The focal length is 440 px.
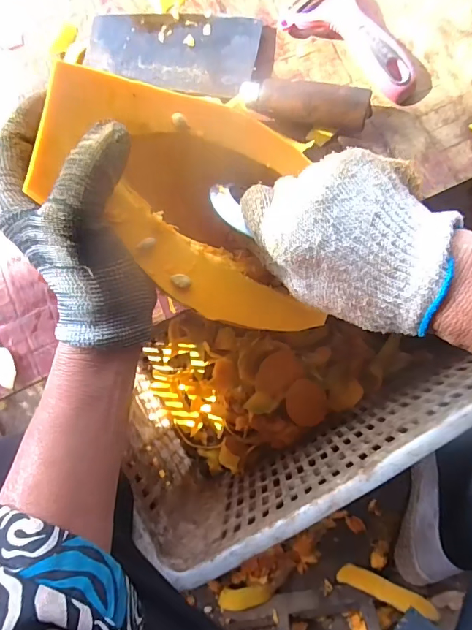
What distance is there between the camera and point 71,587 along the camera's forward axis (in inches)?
8.31

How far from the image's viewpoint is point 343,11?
0.36 meters

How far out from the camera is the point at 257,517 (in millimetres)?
439

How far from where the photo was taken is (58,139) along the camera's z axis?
22.0 centimetres

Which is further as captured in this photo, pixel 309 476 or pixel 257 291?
pixel 309 476

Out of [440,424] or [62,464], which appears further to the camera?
[440,424]

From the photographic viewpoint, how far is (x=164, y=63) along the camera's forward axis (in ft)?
1.23

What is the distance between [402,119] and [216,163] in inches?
7.44

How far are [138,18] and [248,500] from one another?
1.658ft

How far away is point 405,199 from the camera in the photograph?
0.23m

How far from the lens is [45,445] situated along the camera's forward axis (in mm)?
225

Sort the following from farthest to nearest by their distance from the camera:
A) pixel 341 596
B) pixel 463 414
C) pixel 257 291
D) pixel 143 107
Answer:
pixel 341 596 → pixel 463 414 → pixel 257 291 → pixel 143 107

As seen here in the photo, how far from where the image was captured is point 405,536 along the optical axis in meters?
0.61

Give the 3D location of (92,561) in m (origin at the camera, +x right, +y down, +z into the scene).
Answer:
(-0.073, 0.125, 0.221)

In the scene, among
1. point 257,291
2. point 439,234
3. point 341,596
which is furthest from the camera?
point 341,596

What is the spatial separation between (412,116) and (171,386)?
1.594 ft

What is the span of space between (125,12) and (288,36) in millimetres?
150

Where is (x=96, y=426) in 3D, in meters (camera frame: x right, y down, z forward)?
(-0.075, 0.059, 0.233)

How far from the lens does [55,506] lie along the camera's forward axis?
0.716 ft

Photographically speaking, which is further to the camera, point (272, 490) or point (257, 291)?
point (272, 490)

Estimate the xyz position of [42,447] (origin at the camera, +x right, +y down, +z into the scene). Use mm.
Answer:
(-100, 69, 226)

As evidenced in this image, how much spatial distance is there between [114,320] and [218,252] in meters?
0.08

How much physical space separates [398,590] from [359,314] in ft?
1.90
